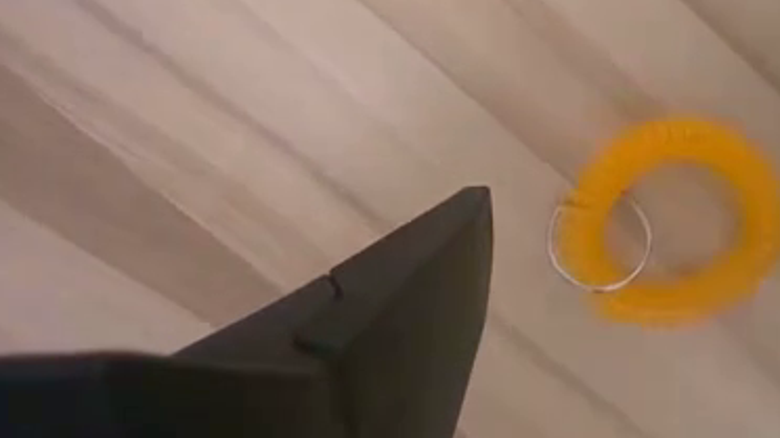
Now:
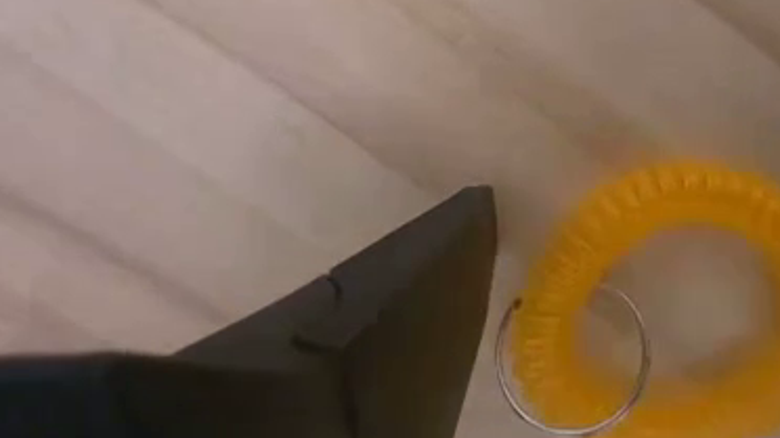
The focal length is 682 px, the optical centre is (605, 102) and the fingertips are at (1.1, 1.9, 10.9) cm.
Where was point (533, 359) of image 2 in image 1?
[570, 237]
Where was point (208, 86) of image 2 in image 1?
[364, 39]
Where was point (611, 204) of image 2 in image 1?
[631, 142]
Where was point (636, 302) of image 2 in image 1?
[642, 209]
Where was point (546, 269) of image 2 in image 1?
[581, 178]
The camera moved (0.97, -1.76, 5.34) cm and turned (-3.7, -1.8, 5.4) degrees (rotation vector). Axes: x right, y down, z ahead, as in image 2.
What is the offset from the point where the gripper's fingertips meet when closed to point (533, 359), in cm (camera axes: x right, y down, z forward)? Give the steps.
In image 1: (570, 237)
Lens distortion: small
Without the rotation = (570, 237) rotated by (3.7, 1.8, -5.4) degrees = (602, 193)
Shift in y = 193 - 359 = -166 px
Pixels from centre = 193 - 102 = 91 px
Depth = (focal length × move down - pixels from centre × move ahead) / shift = (682 × (-1.76) - 91 × 5.34) / (-166) = (-1200.32 - 485.94) / (-166) = -1686.26 / (-166) = 10.2 cm
Right of the camera = (x - centre x) × depth / focal length = (533 - 605) × 10.2 / 682 = -1.1 cm
Down from the camera = (y - centre y) × depth / focal length = (359 - 102) × 10.2 / 682 = 3.8 cm
Offset = (right, down, depth) - fingertips = (-1.1, 3.8, 10.2) - (1.1, 1.9, 10.9) = (-2.2, 1.9, -0.7) cm
Is that point where the fingertips would close? maybe
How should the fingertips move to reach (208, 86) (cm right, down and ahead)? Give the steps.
In image 1: (364, 39)
Lens distortion: small
Without the rotation = (364, 39) rotated by (3.7, 1.8, -5.4) degrees = (379, 17)
Shift in x = 379 - 208 = 171 px
Pixels from centre = 379 - 605 = -226 px
Depth = (focal length × move right - pixels from centre × move ahead) / shift = (682 × 0.97 - (-226) × 5.34) / 171 = (661.54 - (-1206.84)) / 171 = 1868.38 / 171 = 10.9 cm
Right of the camera = (x - centre x) × depth / focal length = (208 - 605) × 10.9 / 682 = -6.3 cm
Down from the camera = (y - centre y) × depth / focal length = (86 - 102) × 10.9 / 682 = -0.3 cm
Offset = (right, down, depth) - fingertips = (-6.3, -0.3, 10.9) - (1.1, 1.9, 10.9) = (-7.4, -2.2, 0.0) cm
Is that point where the fingertips would close? no
